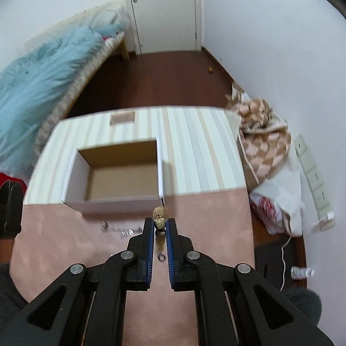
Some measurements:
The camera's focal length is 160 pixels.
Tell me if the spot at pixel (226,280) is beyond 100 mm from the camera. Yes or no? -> no
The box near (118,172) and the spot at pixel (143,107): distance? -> 964 mm
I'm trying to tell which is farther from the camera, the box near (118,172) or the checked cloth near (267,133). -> the checked cloth
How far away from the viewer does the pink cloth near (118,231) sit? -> 285 mm
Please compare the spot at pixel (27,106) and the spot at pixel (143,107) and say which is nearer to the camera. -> the spot at pixel (27,106)
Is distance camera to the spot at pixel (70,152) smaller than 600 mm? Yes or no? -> yes
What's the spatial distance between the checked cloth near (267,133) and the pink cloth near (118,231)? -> 744 mm
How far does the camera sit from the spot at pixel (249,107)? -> 694 mm
